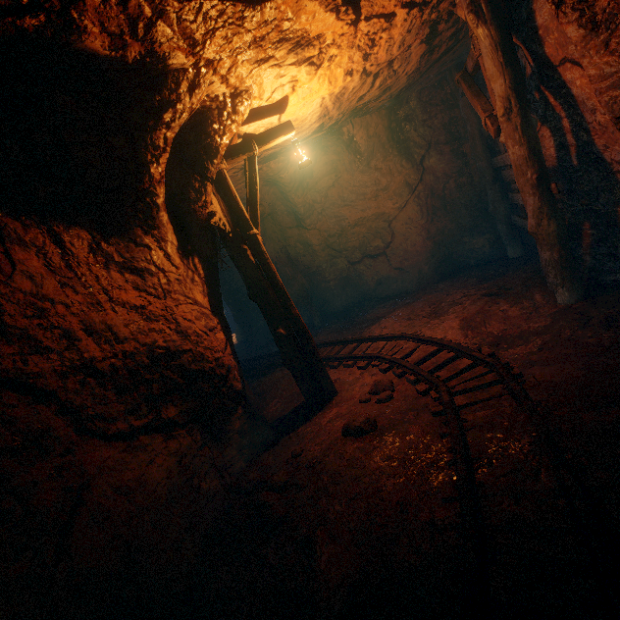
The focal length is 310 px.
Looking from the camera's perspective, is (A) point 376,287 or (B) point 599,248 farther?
(A) point 376,287

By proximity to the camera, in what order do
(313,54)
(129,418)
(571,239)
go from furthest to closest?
(571,239) > (313,54) > (129,418)

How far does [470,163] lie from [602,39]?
543 centimetres

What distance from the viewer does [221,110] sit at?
154 inches

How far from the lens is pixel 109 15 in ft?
7.14

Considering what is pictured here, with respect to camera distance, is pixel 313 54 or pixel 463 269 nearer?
pixel 313 54

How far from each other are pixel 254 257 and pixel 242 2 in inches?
116

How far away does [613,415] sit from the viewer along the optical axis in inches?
106

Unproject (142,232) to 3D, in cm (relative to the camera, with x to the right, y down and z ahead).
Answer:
(-193, -90, 364)

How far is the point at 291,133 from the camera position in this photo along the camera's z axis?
4.87 m

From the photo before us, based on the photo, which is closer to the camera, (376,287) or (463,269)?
(463,269)

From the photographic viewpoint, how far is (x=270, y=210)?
885 cm

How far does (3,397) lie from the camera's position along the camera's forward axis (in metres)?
2.37

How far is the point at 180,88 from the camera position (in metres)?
3.03

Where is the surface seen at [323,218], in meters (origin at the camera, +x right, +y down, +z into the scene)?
(0.39, -2.68, 9.17)

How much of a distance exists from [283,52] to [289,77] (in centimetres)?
66

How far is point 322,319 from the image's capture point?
33.0 feet

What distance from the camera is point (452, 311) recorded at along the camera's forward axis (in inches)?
237

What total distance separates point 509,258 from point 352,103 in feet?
17.3

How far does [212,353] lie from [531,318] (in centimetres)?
487

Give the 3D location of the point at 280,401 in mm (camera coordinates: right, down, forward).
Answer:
(-593, 1816, 6219)

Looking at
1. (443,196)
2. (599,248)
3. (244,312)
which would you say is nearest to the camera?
(599,248)

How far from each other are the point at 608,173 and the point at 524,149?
1095 millimetres
